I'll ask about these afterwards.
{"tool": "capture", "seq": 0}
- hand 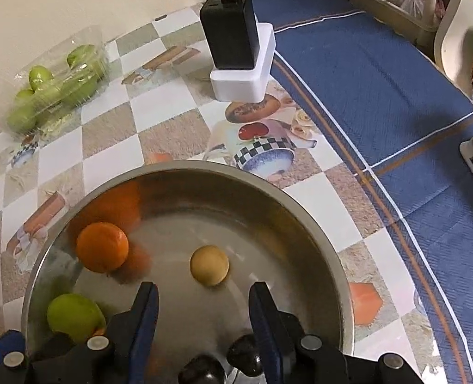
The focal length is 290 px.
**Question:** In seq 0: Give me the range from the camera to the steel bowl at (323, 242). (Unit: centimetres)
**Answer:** 15.7 cm

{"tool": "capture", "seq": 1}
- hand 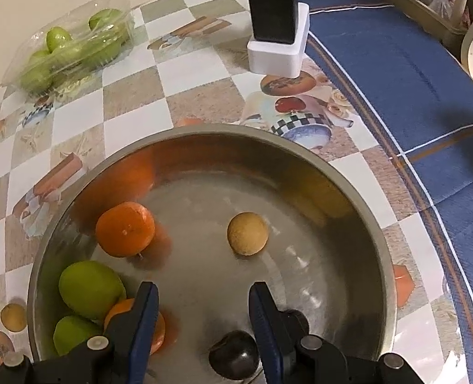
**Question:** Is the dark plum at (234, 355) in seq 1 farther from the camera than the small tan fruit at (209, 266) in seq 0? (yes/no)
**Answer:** No

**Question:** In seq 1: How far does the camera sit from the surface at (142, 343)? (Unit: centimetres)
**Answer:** 7.7 cm

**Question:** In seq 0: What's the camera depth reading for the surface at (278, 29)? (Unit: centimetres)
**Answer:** 32.6 cm

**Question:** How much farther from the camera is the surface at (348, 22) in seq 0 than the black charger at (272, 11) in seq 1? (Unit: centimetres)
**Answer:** 12.1 cm

